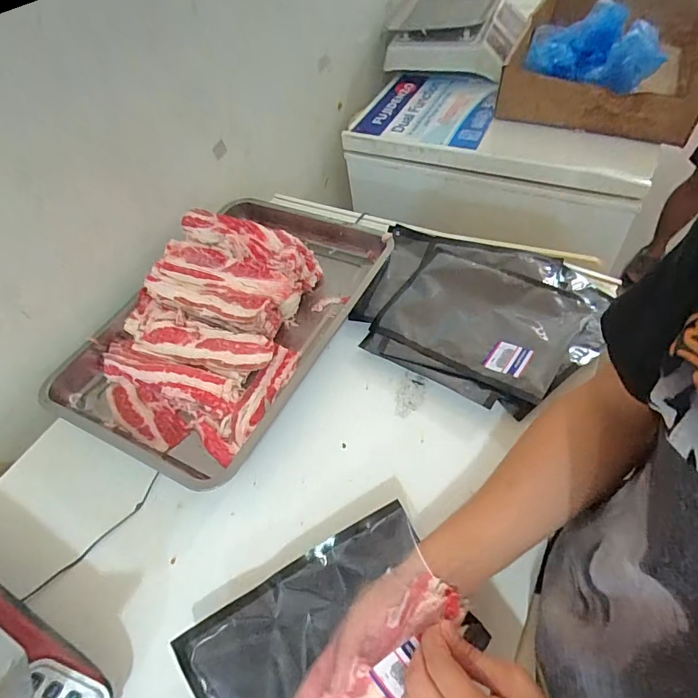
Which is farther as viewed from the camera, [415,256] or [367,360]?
[415,256]

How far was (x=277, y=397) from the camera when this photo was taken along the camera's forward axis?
0.601m

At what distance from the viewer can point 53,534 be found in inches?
20.86

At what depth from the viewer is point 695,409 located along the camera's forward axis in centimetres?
23.3

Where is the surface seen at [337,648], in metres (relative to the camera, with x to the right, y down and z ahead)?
(-0.010, 0.264, 0.393)

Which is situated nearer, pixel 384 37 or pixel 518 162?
pixel 518 162

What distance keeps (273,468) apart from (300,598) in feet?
0.514

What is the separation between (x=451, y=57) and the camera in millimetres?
1004

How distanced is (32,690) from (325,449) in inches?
13.42

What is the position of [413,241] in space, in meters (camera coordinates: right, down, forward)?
(0.105, -0.174, 0.721)

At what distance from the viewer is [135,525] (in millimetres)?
527

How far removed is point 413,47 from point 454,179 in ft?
1.130

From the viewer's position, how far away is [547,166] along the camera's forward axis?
2.790 feet

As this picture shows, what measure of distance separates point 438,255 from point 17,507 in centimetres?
66.5

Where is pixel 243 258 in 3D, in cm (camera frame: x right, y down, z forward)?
(-15.6, -13.4, 66.2)

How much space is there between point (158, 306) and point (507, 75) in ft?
2.379

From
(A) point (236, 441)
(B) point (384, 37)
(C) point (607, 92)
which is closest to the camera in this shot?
(A) point (236, 441)

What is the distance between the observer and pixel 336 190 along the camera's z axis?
3.686 feet

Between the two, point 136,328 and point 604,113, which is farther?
point 604,113

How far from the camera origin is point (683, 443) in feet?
0.808

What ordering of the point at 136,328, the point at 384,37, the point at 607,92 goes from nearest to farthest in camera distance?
the point at 136,328 → the point at 607,92 → the point at 384,37

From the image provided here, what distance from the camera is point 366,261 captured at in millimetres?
753

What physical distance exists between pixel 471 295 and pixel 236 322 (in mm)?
341
